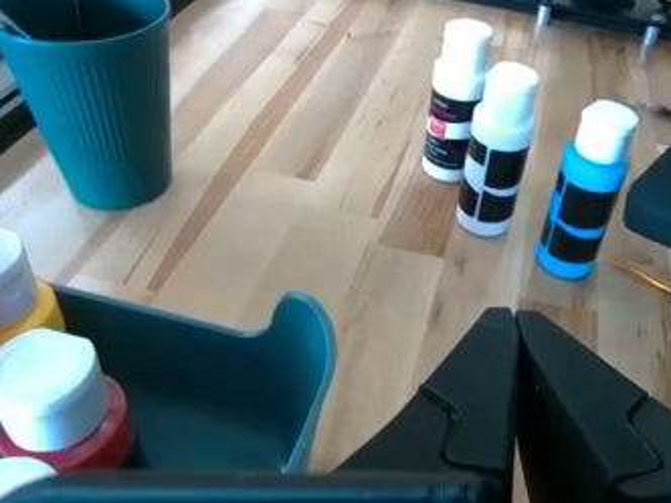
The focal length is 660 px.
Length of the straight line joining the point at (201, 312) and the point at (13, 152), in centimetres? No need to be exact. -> approx. 18 centimetres
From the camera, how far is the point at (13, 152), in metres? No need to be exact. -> approx. 0.44 metres
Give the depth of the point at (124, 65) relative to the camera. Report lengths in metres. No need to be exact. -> approx. 0.33 metres
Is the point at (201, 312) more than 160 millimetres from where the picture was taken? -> yes
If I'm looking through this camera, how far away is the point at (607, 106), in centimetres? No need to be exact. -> approx. 30 centimetres
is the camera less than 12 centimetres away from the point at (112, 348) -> no
